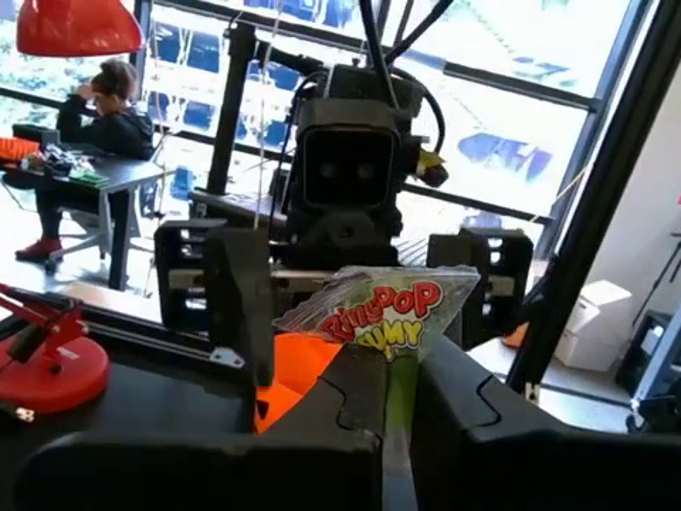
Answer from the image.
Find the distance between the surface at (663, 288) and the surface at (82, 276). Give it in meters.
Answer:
Approximately 3.662 m
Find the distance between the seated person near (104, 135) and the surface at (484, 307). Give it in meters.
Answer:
Approximately 2.686 m
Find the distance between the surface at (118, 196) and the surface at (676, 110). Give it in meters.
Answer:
Approximately 3.182 m
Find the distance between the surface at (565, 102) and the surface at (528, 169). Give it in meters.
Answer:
Approximately 0.496 m
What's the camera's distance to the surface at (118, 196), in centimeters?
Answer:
Approximately 213.7 cm
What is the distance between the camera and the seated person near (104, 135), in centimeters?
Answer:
Approximately 244.0 cm
